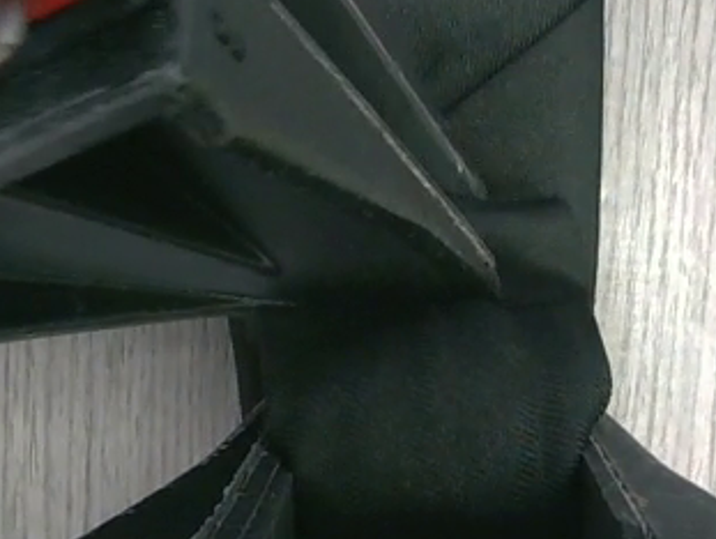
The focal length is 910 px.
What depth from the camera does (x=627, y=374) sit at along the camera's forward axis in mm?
156

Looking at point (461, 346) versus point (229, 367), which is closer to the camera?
point (461, 346)

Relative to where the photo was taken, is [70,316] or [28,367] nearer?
[70,316]

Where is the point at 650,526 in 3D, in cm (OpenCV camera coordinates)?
(2.9, 2.5, 8.6)

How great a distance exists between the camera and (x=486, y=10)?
0.153 metres

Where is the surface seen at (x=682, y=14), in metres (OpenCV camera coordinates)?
(0.056, -0.044, 0.151)

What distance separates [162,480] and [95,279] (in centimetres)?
6.1

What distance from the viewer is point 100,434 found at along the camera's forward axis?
0.545 feet

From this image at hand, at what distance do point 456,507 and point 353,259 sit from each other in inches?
1.41

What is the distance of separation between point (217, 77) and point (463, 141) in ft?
0.275

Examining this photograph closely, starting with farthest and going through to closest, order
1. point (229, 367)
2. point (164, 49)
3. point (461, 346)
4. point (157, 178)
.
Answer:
point (229, 367) → point (461, 346) → point (157, 178) → point (164, 49)

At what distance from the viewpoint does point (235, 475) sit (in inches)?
4.17

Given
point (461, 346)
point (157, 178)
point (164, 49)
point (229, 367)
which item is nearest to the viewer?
point (164, 49)

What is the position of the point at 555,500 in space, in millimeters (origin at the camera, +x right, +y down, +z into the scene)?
(27, 31, 120)

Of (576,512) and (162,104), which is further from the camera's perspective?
(576,512)

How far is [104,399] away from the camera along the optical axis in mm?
165

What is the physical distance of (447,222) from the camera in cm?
12.1

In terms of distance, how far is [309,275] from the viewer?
0.121 m

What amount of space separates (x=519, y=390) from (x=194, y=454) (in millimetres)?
67

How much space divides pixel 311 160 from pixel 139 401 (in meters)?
0.090

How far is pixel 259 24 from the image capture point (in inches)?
3.44

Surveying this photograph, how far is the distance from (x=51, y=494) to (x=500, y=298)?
3.56 inches

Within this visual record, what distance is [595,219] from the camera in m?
0.153
